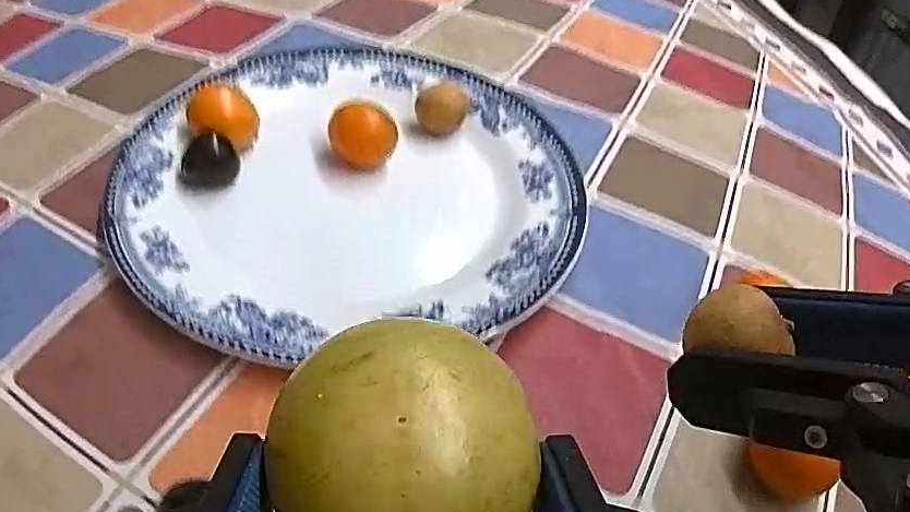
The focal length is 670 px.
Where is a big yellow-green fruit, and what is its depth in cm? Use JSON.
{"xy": [399, 442], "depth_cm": 9.8}
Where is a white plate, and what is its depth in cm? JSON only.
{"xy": [466, 230], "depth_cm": 29.6}
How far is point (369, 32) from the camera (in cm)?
42.5
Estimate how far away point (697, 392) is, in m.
0.134
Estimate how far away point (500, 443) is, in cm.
10.3
